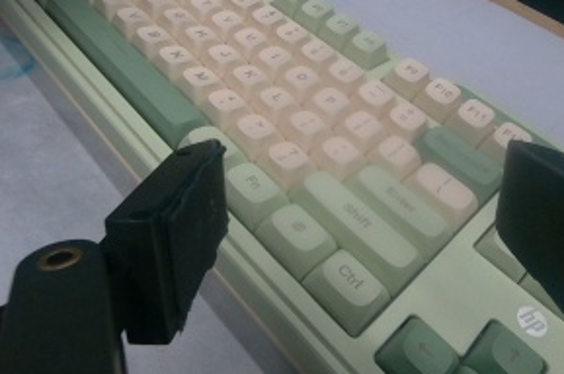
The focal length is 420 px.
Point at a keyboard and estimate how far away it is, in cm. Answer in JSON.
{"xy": [196, 51], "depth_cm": 19.7}
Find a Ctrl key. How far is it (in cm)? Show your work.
Position in the image: (346, 287)
Edges: (321, 265), (372, 316)
Size in pixels = √((372 - 321)² + (316 - 265)²) = 72 px
Actual size ≈ 2.1 cm
Distance = focal length · actual size / size in pixels = 420 · 2.1 / 72 = 12.2 cm
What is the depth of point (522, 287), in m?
0.144
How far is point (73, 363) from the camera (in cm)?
4.7
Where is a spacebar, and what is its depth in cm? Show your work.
Position in the image: (139, 80)
Edges: (108, 79), (136, 51)
Size in pixels = √((136 - 108)² + (79 - 51)²) = 40 px
Actual size ≈ 1.7 cm
Distance = focal length · actual size / size in pixels = 420 · 1.7 / 40 = 17.9 cm
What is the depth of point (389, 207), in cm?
15.1
